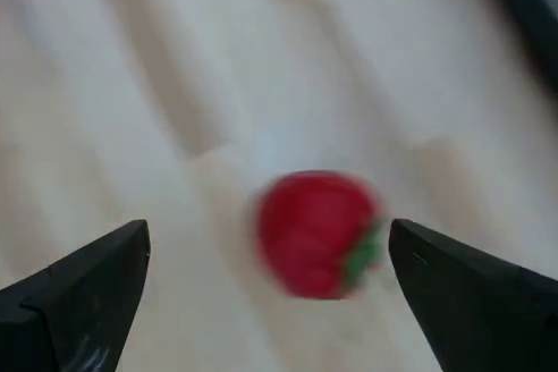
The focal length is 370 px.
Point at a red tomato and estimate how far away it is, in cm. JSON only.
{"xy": [318, 217], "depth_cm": 16.5}
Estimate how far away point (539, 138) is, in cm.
23.1
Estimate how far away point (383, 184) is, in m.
0.23
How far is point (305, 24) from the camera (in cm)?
24.0
